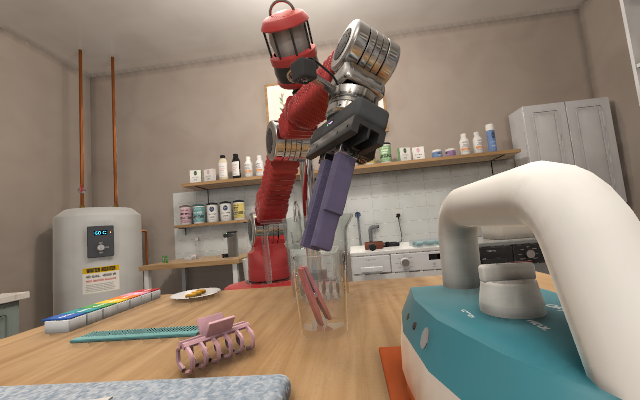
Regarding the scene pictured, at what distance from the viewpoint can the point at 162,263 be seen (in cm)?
202.9

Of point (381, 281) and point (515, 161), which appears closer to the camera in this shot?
point (381, 281)

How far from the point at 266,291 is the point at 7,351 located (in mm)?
383

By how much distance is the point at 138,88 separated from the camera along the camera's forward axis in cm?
259.8

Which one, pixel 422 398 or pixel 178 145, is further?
pixel 178 145

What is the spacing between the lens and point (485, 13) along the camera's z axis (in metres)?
2.255

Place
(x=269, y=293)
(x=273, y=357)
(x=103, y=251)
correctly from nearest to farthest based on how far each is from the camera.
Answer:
(x=273, y=357)
(x=269, y=293)
(x=103, y=251)

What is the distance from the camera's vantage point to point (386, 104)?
2.375 m

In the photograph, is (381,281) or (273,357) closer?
(273,357)

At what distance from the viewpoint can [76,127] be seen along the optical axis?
2470 mm

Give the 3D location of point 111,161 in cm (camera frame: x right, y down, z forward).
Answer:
(-176.4, -32.6, 256.5)

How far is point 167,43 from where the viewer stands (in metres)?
2.284

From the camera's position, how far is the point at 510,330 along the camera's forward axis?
0.473 feet

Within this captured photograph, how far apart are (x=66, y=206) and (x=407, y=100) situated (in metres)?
2.745

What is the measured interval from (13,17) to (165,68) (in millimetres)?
914

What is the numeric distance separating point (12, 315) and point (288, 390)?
1901mm

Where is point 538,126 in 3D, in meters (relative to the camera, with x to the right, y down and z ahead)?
(1.497, -0.503, 2.077)

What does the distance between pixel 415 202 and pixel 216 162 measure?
1608mm

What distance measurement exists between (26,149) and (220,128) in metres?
1.279

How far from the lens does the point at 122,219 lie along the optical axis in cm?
206.7

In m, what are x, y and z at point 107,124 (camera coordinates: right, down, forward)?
(-1.821, -0.647, 2.598)

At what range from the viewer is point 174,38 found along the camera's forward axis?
2.235m

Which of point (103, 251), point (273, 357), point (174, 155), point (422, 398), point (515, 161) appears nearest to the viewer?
point (422, 398)
